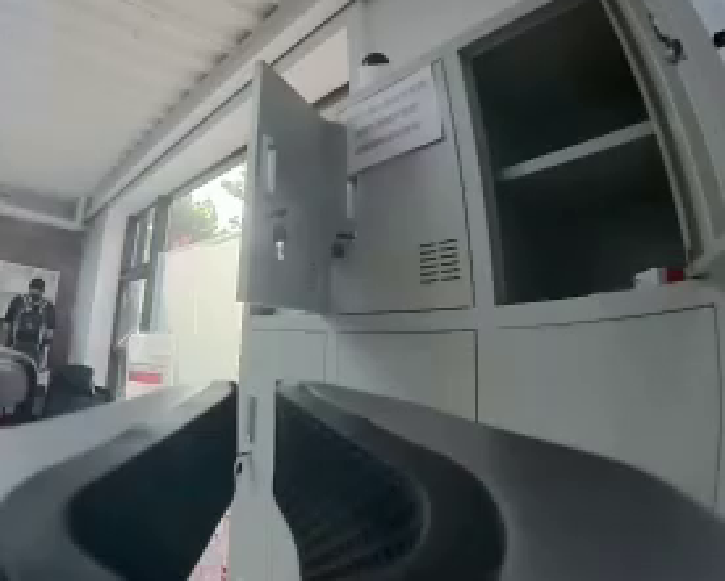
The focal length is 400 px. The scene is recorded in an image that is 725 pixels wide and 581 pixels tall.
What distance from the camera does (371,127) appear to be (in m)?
0.72

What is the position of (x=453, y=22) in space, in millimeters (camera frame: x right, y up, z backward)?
(334, 833, -1110)

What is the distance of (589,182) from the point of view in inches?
24.48

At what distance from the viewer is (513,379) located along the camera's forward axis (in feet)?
1.75

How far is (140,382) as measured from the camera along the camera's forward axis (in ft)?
6.11

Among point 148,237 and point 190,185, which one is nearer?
point 190,185

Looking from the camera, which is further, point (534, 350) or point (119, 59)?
point (119, 59)

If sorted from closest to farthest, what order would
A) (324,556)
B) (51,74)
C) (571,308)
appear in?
1. (324,556)
2. (571,308)
3. (51,74)

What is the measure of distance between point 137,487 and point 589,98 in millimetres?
913

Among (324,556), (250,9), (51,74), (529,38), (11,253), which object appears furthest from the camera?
(11,253)

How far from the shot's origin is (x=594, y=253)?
0.77 meters

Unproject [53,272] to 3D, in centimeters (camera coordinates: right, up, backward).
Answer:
(-345.2, 5.4, -365.8)

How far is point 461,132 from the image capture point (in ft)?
1.97

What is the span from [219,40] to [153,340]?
1677 millimetres

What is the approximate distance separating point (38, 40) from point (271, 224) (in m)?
2.21

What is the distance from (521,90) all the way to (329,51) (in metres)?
1.19

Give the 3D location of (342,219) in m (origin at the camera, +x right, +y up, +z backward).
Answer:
(-0.035, 0.135, -0.759)

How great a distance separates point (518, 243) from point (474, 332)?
174 mm

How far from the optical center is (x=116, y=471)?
62 millimetres

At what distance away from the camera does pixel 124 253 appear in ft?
11.84

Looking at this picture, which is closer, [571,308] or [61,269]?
[571,308]

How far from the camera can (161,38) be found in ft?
5.35

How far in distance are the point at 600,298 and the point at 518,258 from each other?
0.586ft
